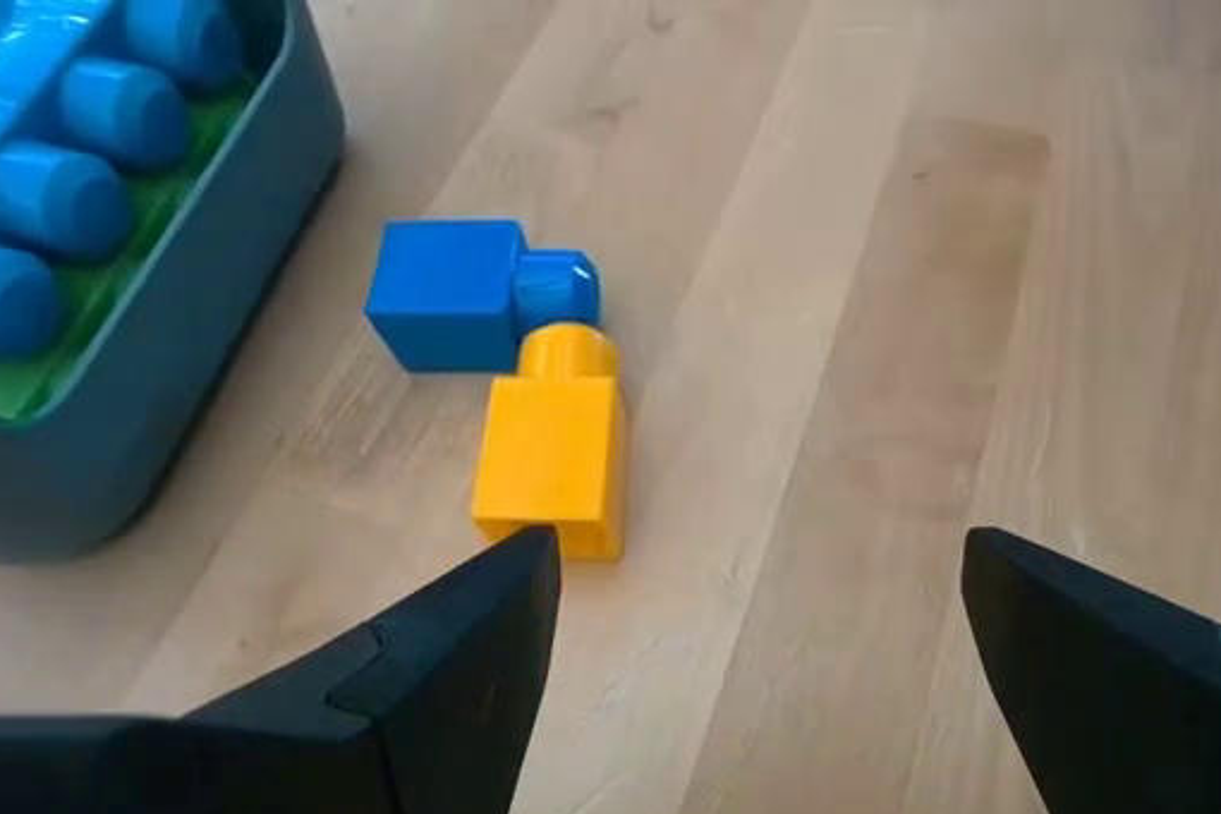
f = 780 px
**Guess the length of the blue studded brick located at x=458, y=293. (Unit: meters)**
That's around 0.061 meters.

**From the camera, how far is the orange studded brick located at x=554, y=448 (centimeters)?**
18.5 centimeters.

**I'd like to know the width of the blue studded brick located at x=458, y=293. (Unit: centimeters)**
I'd put it at 4.3 centimeters.

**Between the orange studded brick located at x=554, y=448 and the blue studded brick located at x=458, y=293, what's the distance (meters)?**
Around 0.054 meters.

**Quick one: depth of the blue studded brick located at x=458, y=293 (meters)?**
Roughly 0.206 meters.

